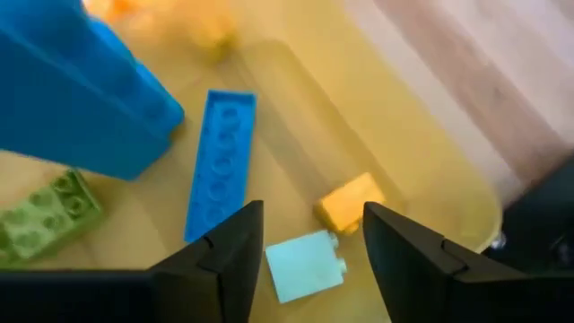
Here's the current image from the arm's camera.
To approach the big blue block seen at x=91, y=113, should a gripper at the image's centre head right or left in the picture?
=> left
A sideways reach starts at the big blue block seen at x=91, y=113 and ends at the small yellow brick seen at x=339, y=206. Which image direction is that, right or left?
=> right
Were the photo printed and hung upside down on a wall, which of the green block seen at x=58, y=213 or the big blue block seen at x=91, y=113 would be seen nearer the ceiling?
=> the green block
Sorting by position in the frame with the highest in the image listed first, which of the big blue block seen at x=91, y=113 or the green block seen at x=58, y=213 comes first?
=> the big blue block
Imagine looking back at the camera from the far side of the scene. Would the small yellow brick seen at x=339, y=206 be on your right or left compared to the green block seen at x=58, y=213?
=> left
